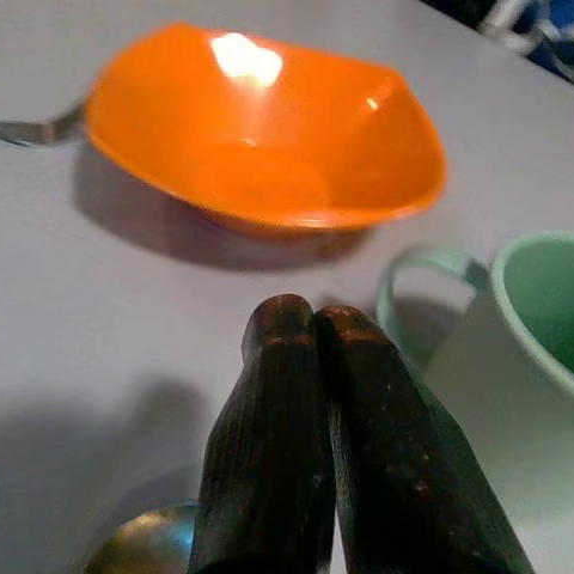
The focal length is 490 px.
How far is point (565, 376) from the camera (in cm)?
13.4
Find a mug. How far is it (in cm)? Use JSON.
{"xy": [544, 371], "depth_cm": 13.7}
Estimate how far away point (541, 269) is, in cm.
18.9
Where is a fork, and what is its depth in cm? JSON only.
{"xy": [61, 128], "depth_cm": 29.3}
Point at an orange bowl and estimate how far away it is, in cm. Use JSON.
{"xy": [270, 134], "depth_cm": 32.0}
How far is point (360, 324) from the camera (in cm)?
8.4
